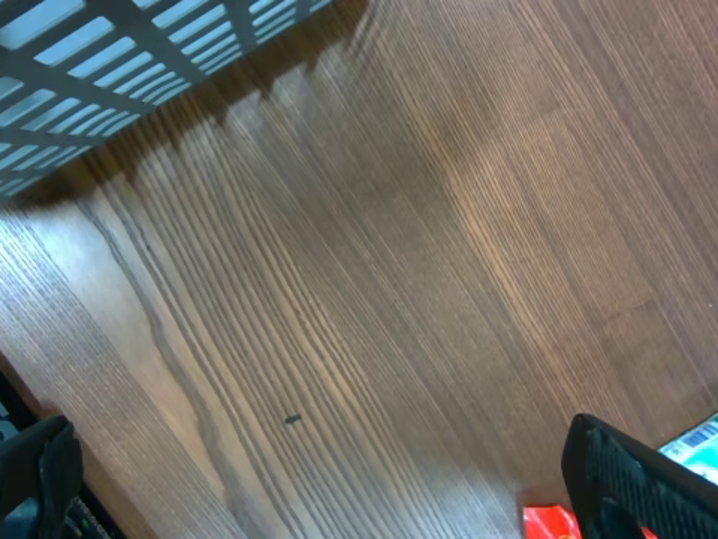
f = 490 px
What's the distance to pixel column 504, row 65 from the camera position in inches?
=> 13.9
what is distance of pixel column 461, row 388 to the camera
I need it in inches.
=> 15.0
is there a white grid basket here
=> Yes.
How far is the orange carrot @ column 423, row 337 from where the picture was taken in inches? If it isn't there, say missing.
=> missing
